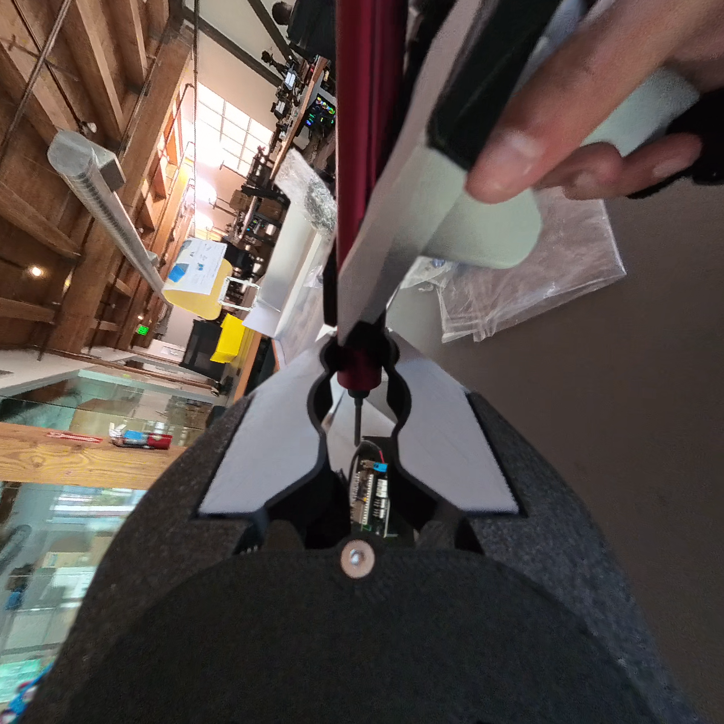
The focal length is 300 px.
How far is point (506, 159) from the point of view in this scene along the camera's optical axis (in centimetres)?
8.3

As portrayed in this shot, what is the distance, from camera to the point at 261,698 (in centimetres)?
3.8

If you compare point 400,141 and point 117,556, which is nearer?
point 117,556

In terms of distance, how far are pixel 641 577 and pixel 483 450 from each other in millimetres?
178

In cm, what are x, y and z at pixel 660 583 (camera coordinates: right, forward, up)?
(15.5, 15.8, -11.5)

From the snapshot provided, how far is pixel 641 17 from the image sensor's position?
0.230ft

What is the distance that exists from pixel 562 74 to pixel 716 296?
18.1 centimetres

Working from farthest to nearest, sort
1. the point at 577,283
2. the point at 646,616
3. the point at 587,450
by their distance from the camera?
the point at 577,283, the point at 587,450, the point at 646,616

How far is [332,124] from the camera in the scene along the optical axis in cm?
495.7

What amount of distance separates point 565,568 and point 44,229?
637.3 centimetres

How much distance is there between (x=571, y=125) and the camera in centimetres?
7.9

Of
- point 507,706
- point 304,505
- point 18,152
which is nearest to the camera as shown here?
point 507,706

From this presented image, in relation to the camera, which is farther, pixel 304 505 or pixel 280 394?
pixel 280 394

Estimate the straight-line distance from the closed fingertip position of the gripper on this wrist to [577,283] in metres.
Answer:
0.194

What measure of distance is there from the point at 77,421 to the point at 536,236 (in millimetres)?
4520

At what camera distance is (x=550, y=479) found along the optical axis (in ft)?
0.227

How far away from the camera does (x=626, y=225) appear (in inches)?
8.72

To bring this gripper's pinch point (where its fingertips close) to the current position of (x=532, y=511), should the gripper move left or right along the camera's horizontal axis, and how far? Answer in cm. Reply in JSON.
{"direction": "right", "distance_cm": 3.5}

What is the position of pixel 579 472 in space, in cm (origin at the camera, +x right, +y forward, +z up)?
(14.5, 20.3, -7.4)

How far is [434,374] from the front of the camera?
0.340 feet

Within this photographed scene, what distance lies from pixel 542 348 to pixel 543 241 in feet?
0.332

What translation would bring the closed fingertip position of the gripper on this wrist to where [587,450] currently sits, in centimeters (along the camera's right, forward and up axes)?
(15.0, 4.9, -7.3)

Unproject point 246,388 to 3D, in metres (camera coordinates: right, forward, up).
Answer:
(-0.535, 1.409, -0.122)

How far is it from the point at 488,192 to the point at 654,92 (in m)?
0.078

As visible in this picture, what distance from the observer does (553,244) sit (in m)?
0.263

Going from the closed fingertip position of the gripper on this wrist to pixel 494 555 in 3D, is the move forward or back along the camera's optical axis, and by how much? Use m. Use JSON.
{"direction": "back", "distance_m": 0.097}

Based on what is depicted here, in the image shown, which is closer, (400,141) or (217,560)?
(217,560)
